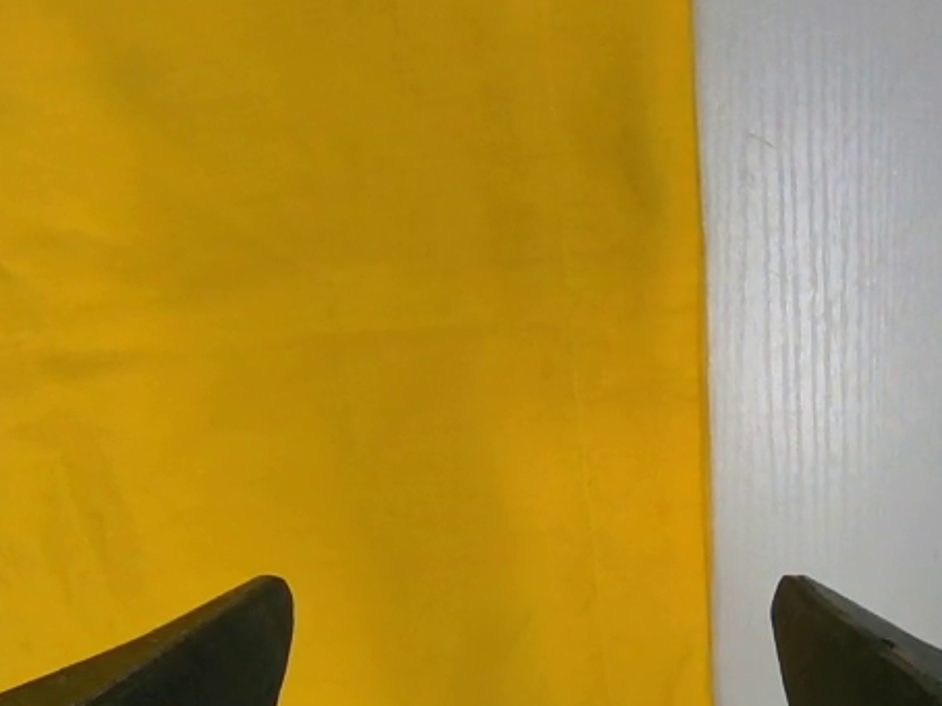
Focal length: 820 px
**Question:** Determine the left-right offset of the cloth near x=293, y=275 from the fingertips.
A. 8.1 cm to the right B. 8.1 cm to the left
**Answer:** B. 8.1 cm to the left

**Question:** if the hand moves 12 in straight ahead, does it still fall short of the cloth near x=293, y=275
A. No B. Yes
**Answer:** A. No

